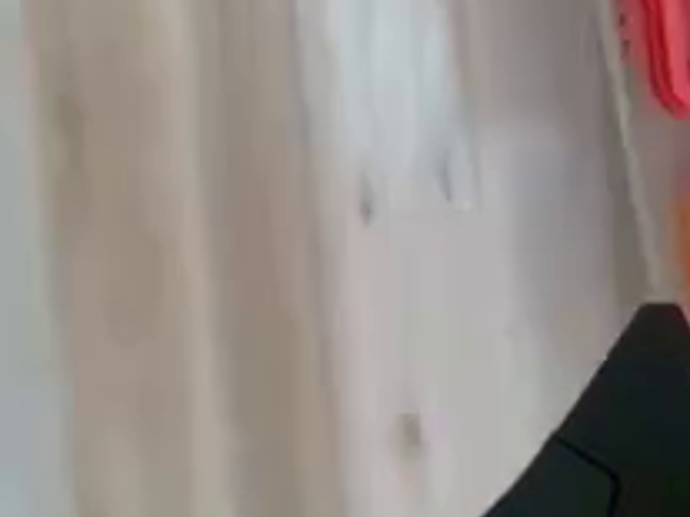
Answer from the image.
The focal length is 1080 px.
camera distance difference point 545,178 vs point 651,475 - 28.1 centimeters
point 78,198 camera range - 33.8 centimeters
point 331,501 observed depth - 35.6 centimeters
